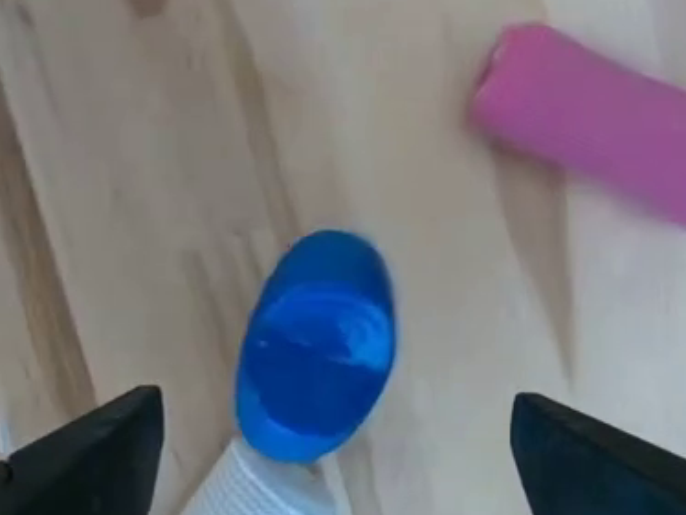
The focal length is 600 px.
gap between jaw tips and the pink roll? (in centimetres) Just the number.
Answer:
17.7
